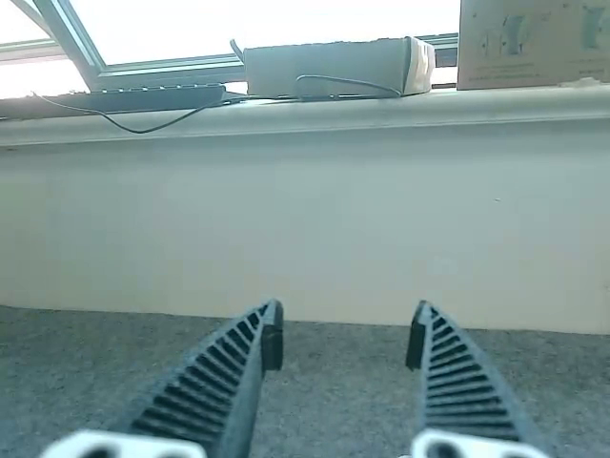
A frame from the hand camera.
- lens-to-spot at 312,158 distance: 48 cm
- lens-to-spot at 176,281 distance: 57 cm
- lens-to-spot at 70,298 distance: 61 cm
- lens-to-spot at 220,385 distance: 9 cm
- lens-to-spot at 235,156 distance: 49 cm
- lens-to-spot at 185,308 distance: 58 cm
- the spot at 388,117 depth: 42 cm
